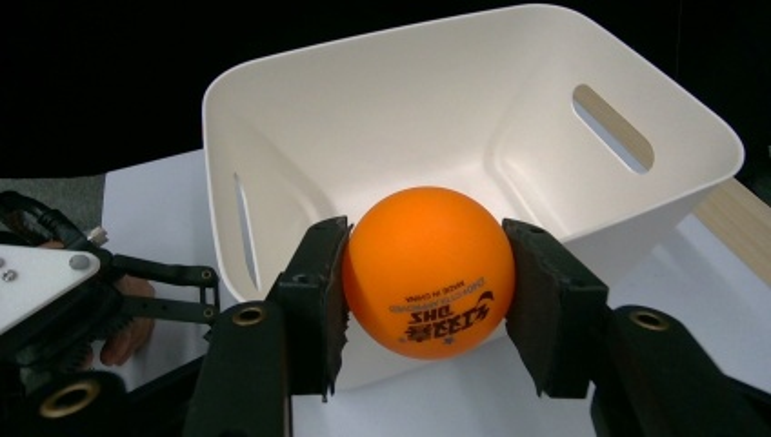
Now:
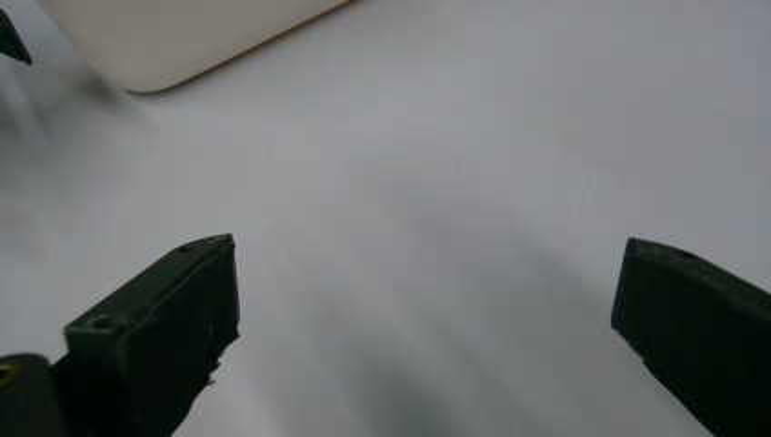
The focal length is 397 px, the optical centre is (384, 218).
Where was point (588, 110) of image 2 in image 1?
out of view
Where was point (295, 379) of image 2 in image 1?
out of view
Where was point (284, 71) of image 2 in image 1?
[448, 400]
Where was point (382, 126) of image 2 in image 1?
out of view
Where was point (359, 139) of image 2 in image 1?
out of view
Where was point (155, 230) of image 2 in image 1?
out of view
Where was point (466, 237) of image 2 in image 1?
out of view
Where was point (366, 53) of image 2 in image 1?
[528, 410]
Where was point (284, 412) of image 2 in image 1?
out of view
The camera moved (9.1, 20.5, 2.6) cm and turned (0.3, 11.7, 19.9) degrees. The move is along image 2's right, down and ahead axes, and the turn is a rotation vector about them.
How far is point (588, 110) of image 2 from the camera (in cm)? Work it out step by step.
Match in image 1: out of view, so can't triangulate
Depth ≈ 20.7 cm
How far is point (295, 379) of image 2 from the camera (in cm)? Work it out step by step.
Match in image 1: out of view, so can't triangulate
Depth ≈ 14.0 cm
